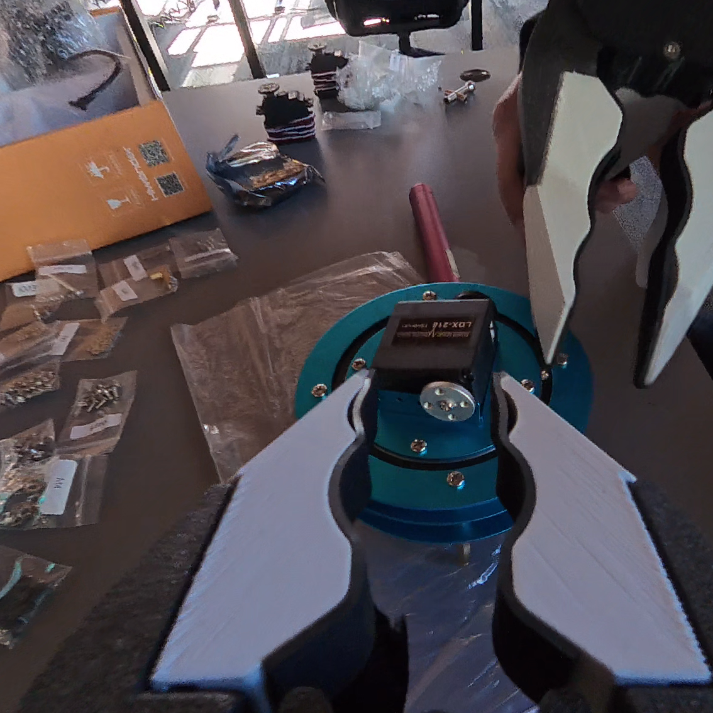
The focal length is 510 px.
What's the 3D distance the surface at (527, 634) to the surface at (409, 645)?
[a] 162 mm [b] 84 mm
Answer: a
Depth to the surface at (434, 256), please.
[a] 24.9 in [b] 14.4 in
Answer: b
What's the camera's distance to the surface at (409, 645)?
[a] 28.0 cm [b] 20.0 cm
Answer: b
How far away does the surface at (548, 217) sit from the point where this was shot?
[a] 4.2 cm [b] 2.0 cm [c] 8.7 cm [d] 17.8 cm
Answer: d
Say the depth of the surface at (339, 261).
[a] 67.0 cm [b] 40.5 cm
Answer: b
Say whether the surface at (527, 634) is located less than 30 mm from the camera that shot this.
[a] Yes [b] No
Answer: b
